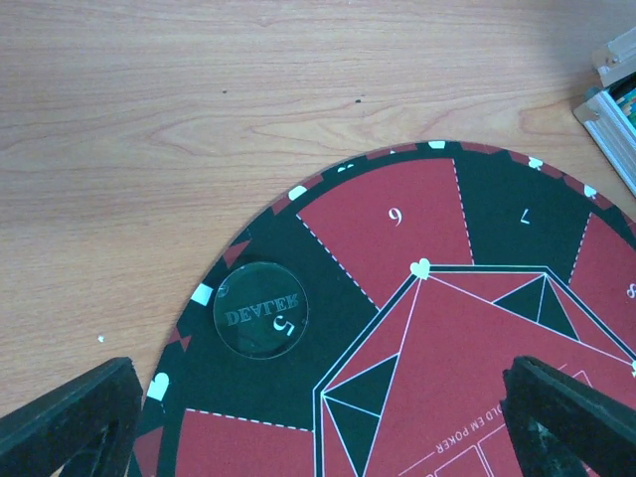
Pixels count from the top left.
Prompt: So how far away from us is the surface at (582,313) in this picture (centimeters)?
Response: ~31.0 centimeters.

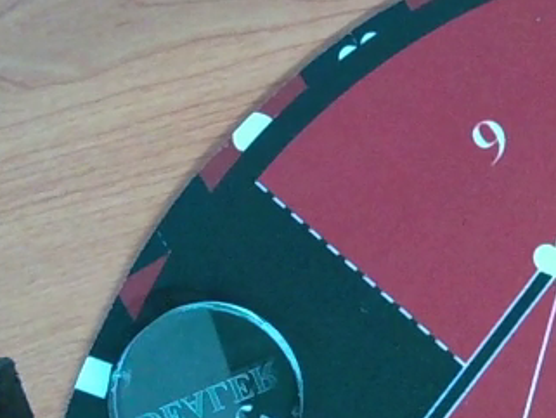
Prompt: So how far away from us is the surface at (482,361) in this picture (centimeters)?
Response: ~21.4 centimeters.

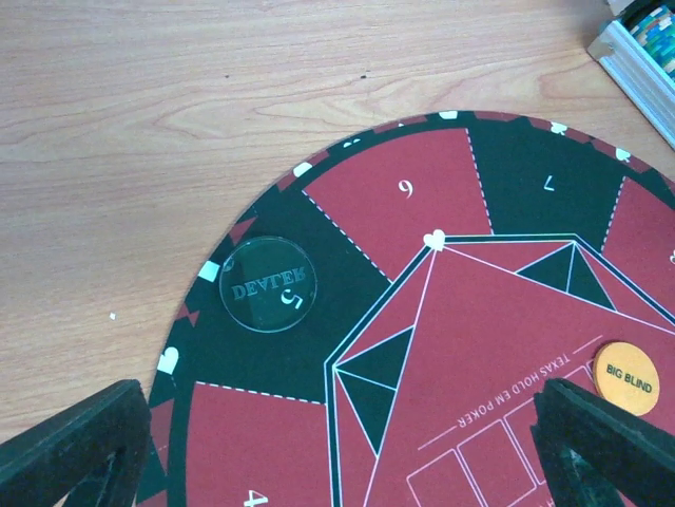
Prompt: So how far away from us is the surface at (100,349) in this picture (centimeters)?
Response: ~24.0 centimeters.

